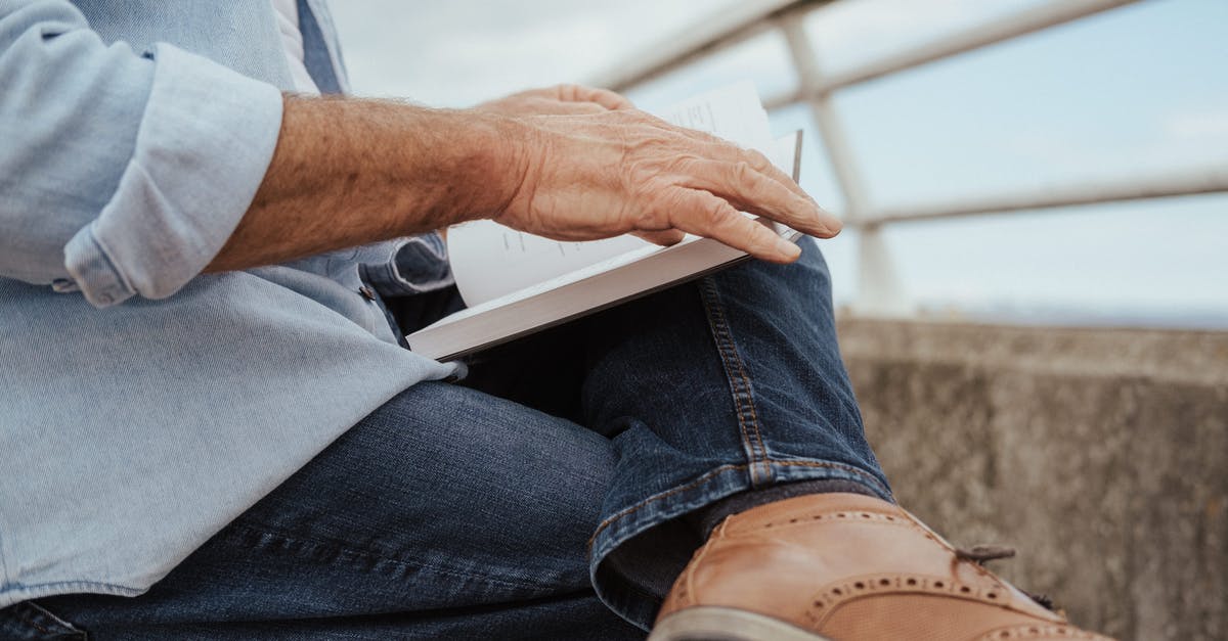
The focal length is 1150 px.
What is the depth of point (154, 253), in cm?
48.1
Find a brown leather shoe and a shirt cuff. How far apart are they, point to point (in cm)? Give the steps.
Brown leather shoe: at (843, 582), depth: about 49.7 cm
Shirt cuff: at (179, 182), depth: about 48.0 cm
Gap across the image: about 33.0 cm
Depth gap = 49.7 - 48.0 = 1.7 cm
Straight-line distance = sqrt(gap across the image^2 + depth gap^2) = sqrt(33.0^2 + 1.7^2) = 33.0 cm
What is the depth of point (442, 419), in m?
0.612
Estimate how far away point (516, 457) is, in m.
0.615
